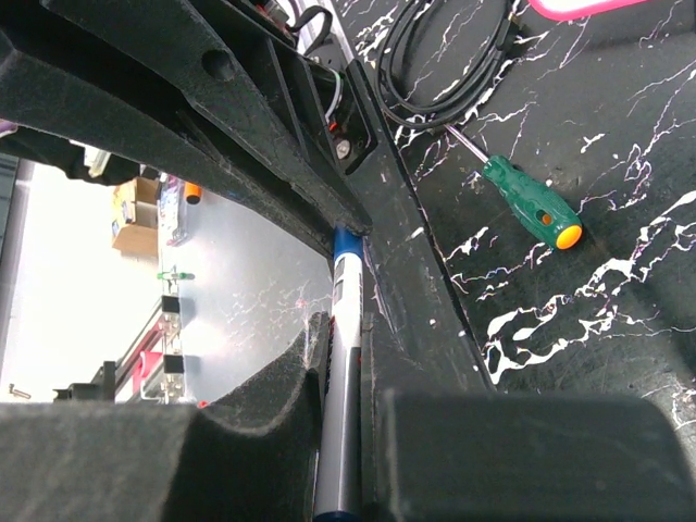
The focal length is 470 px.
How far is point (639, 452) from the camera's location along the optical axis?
0.031 m

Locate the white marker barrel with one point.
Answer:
(344,360)

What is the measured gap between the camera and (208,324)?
0.691m

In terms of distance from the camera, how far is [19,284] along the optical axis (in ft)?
6.968

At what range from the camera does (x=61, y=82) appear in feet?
0.403

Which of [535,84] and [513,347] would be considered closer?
[513,347]

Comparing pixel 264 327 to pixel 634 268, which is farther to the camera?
pixel 264 327

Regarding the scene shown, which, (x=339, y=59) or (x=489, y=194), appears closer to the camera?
(x=489, y=194)

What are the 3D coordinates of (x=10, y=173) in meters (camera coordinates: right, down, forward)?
(-1.645, -0.427, 2.373)

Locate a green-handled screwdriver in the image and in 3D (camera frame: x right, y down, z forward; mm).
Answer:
(532, 200), at (111, -36, 279)

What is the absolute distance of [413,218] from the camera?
396mm

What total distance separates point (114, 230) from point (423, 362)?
8.298 feet

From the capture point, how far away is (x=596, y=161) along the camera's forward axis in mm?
278

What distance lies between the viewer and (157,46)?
126 millimetres

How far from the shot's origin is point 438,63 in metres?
0.405

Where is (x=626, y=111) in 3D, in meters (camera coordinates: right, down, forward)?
(0.165, -0.089, 0.269)

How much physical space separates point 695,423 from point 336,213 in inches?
7.96

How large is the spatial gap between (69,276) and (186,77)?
2496mm

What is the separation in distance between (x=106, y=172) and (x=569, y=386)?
147.3 centimetres
